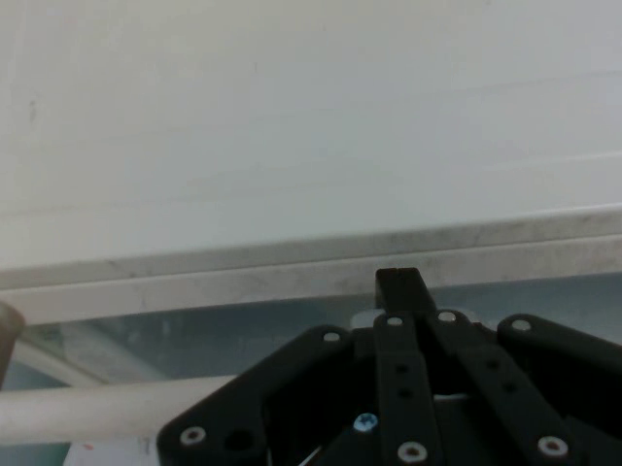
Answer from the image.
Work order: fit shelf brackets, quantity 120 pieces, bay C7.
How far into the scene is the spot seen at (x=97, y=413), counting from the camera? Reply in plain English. Depth: 20 centimeters.
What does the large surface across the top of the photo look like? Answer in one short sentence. It is a smooth, plain white surface with a straight edge.
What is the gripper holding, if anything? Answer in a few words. Nothing
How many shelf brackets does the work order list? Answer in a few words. 120 pieces
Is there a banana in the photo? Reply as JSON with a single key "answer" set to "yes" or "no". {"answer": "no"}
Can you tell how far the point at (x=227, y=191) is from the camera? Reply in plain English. Approximately 21 centimeters.
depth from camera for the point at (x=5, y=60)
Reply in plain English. Looks like 26 centimeters.
